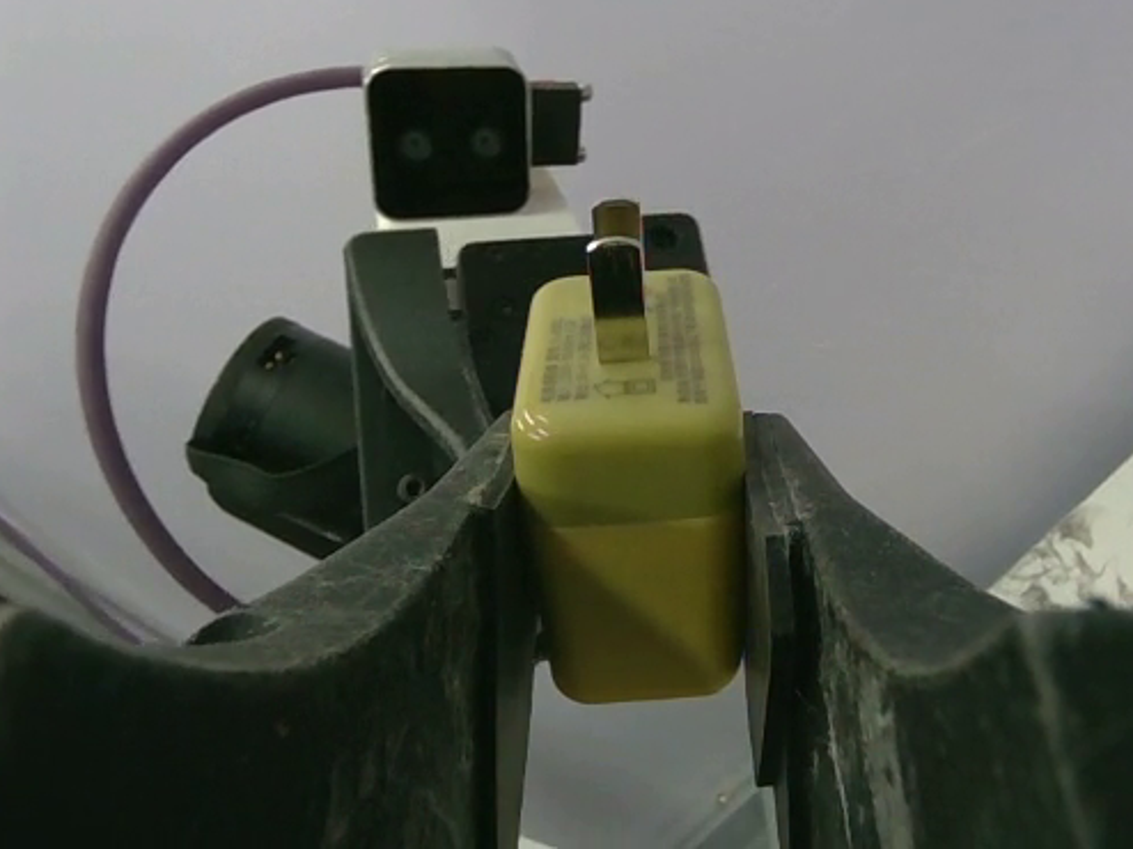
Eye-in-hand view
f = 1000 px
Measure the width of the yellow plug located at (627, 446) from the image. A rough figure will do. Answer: Around 1 inch.
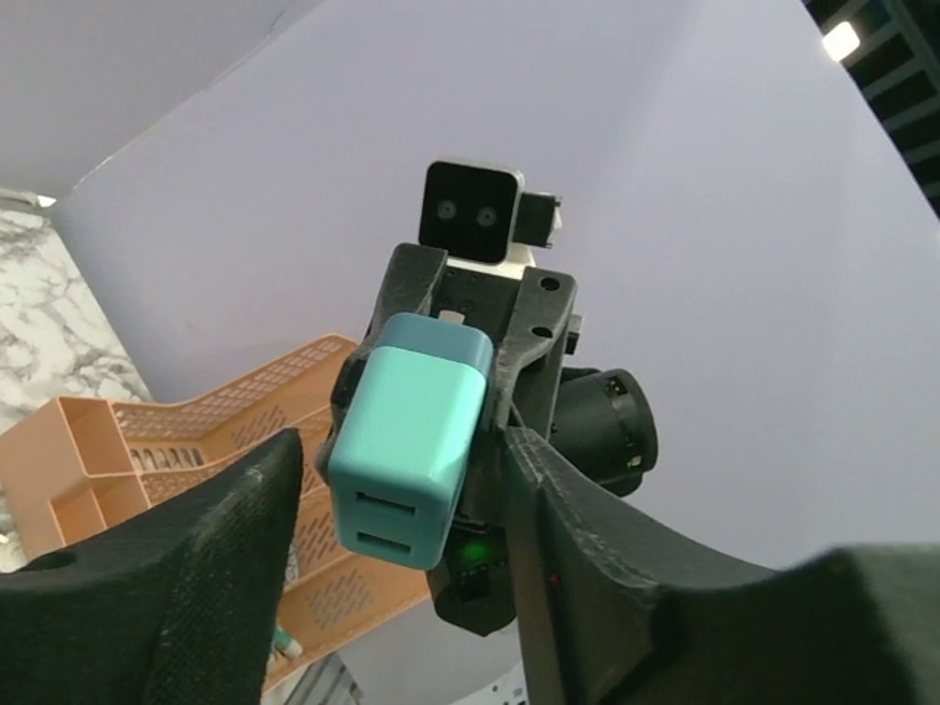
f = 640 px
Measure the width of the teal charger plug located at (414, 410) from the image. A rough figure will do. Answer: Around 1 inch.
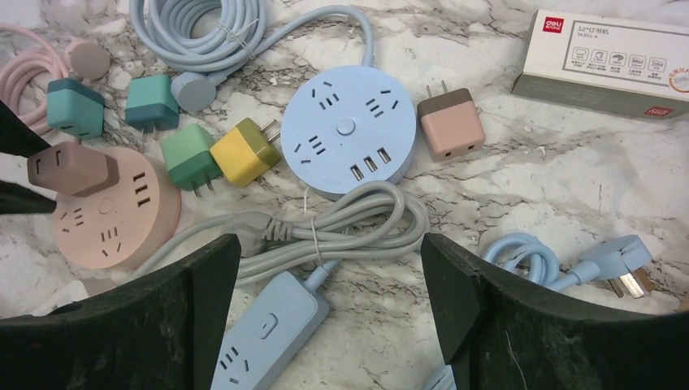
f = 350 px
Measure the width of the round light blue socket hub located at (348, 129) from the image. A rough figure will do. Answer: Around 4 inches.
